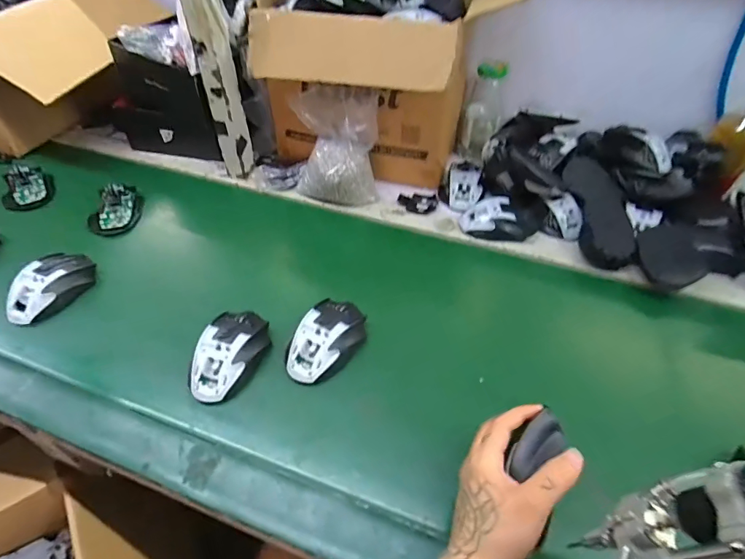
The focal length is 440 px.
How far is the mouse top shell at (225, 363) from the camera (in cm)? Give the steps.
Edge pixels: (254, 312), (196, 400)
Actual size ≈ 12.1 cm
Apparent size = sqrt((254 - 196)^2 + (400 - 312)^2) = 105 px
Depth = focal length * actual size / apparent size = 440 * 12.1 / 105 = 50.7 cm
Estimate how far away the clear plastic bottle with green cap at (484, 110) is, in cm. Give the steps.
Edge pixels: (492, 60), (476, 159)
Actual size ≈ 17.6 cm
Apparent size = sqrt((492 - 476)^2 + (159 - 60)^2) = 100 px
Depth = focal length * actual size / apparent size = 440 * 17.6 / 100 = 77.4 cm
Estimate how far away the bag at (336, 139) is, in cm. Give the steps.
Edge pixels: (335, 85), (335, 204)
Actual size ≈ 18.7 cm
Apparent size = 204 - 85 = 119 px
Depth = focal length * actual size / apparent size = 440 * 18.7 / 119 = 69.1 cm
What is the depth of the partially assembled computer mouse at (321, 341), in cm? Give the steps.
Edge pixels: (354, 304), (292, 380)
Actual size ≈ 11.7 cm
Apparent size = sqrt((354 - 292)^2 + (380 - 304)^2) = 98 px
Depth = focal length * actual size / apparent size = 440 * 11.7 / 98 = 52.5 cm
